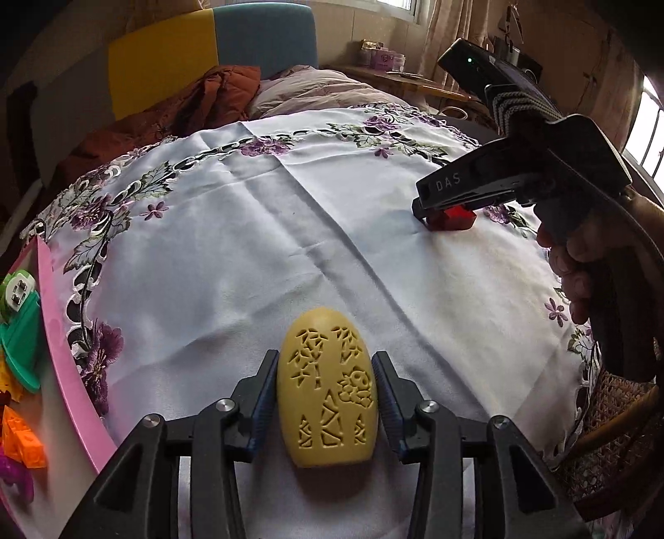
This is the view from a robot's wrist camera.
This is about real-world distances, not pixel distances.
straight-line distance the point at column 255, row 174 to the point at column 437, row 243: 7 in
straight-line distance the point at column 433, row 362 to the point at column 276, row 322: 4 in
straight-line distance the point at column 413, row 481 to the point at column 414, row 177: 11 in
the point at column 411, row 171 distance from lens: 10 in
